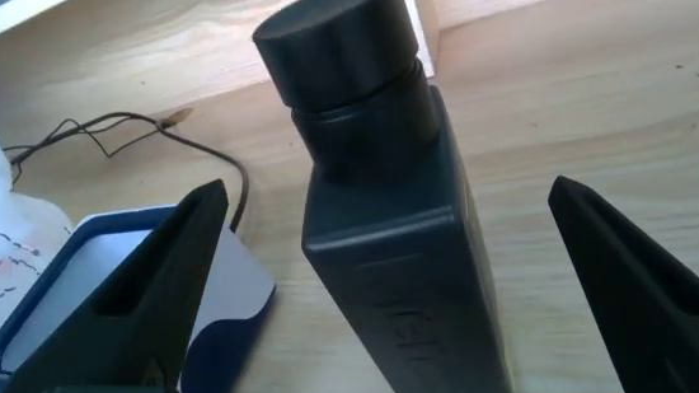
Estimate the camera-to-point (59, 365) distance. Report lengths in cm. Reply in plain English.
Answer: Somewhere near 6.6 centimeters.
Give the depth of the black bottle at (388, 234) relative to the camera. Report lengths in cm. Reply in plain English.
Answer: It's about 7.4 centimeters away.
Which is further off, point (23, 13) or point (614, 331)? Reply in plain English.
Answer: I'd go with point (23, 13).
